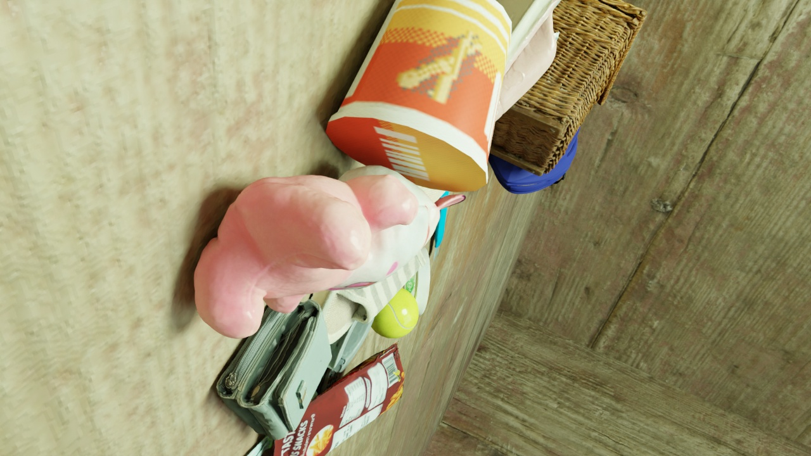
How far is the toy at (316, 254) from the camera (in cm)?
41.1
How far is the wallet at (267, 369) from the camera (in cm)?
49.5
